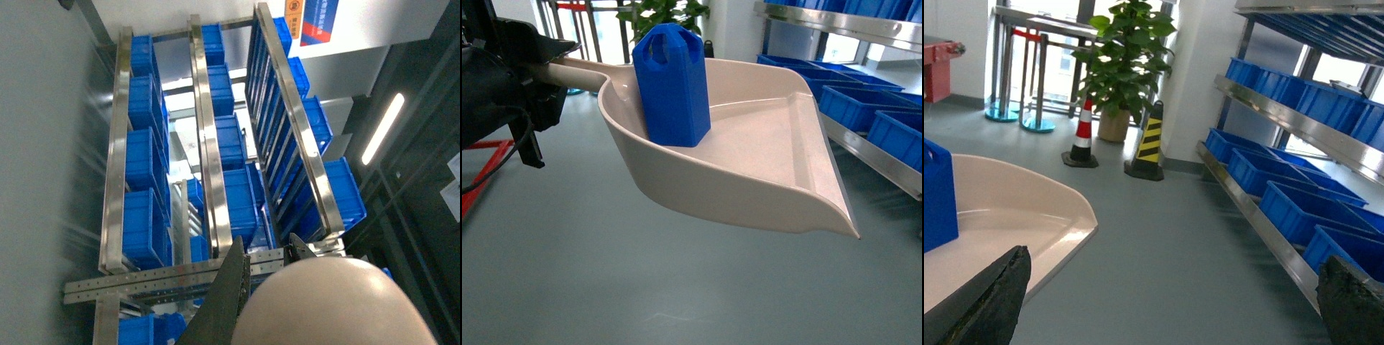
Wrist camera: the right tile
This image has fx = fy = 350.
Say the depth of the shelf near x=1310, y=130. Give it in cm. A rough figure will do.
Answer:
approximately 161 centimeters
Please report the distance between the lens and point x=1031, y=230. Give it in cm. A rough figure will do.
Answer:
approximately 32 centimeters
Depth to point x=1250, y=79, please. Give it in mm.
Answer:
approximately 2271 millimeters
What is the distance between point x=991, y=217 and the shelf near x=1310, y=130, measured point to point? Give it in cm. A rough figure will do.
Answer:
approximately 157 centimeters
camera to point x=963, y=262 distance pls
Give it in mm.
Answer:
approximately 274 millimeters
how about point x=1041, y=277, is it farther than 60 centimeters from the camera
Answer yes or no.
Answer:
no
